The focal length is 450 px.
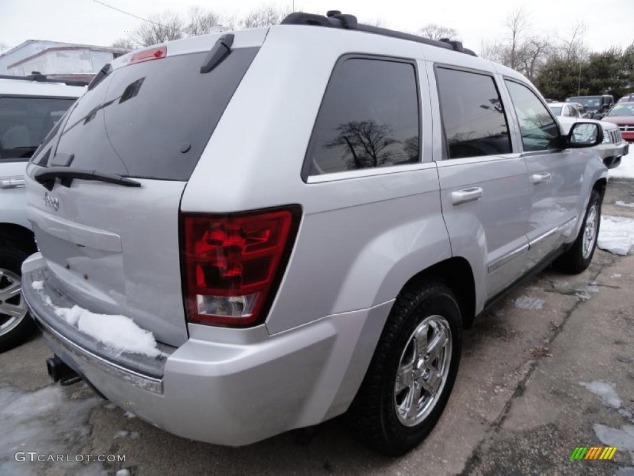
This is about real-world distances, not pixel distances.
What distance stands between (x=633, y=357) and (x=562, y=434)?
1.17 meters

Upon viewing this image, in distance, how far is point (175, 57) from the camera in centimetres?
190

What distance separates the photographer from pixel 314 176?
1.56 metres

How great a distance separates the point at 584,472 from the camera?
80.4 inches

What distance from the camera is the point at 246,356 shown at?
1406mm

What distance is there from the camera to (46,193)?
2.02m

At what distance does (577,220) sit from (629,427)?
216 cm

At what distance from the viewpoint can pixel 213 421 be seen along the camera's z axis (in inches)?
57.4

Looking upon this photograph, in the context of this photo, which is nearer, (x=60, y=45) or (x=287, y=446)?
(x=287, y=446)

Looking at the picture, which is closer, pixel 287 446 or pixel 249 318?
pixel 249 318

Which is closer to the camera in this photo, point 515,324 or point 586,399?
point 586,399

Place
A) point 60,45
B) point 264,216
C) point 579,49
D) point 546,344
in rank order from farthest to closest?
point 579,49 > point 60,45 > point 546,344 > point 264,216

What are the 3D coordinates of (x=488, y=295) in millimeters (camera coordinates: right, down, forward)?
(1029, 348, 2680)

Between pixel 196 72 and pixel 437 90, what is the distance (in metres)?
1.19

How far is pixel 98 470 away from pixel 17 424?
70 centimetres

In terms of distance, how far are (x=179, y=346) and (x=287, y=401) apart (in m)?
0.42

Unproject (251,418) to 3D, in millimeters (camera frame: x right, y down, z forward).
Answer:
(-221, 605, 1493)

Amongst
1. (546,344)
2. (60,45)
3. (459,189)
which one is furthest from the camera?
(60,45)

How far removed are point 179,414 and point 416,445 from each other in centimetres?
123

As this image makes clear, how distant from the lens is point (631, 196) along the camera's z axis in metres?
8.70

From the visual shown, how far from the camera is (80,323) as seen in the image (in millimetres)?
1805

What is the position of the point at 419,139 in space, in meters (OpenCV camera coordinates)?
(0.48, -0.46, 2.08)

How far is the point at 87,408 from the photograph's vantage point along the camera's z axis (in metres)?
2.55
